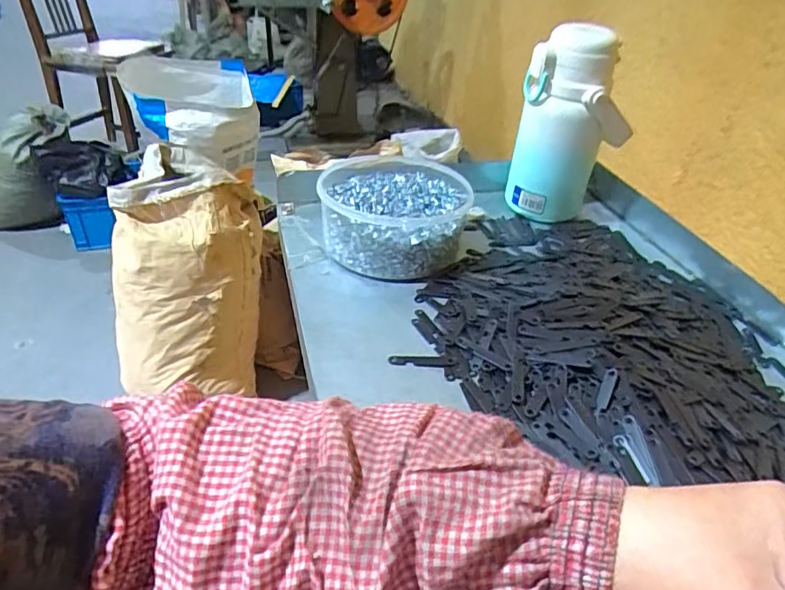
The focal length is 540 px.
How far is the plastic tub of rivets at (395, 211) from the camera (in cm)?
56.3
